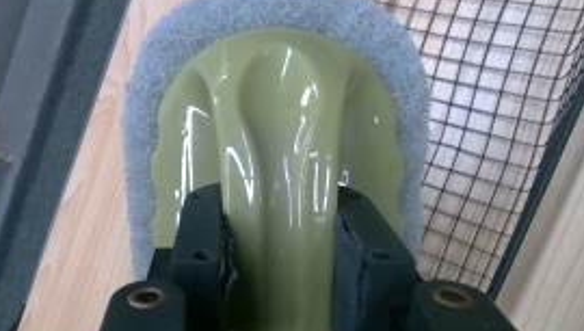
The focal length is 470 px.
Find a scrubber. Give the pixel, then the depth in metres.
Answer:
[275, 122], 0.094 metres

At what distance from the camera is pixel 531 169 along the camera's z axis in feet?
0.928

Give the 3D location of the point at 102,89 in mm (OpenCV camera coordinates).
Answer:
(-173, -69, 414)

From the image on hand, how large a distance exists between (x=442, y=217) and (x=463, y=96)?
0.244 feet

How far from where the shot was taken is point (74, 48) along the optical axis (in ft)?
4.121

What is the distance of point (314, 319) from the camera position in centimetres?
8.9

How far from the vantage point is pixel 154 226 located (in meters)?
0.125

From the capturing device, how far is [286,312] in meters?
0.089

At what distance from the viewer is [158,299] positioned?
69mm

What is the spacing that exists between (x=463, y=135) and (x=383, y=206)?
19.3 centimetres

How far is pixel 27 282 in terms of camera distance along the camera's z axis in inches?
48.38

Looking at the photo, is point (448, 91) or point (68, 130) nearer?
point (448, 91)

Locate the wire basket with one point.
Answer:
[513,78]

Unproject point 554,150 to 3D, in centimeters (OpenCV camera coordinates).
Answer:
(10.4, -0.5, 20.5)

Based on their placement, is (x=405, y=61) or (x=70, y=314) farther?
(x=70, y=314)

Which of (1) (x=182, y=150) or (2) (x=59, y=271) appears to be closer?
(1) (x=182, y=150)

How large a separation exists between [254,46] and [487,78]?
0.782ft

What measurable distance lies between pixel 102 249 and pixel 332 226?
34.9 cm

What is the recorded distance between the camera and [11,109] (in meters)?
1.326
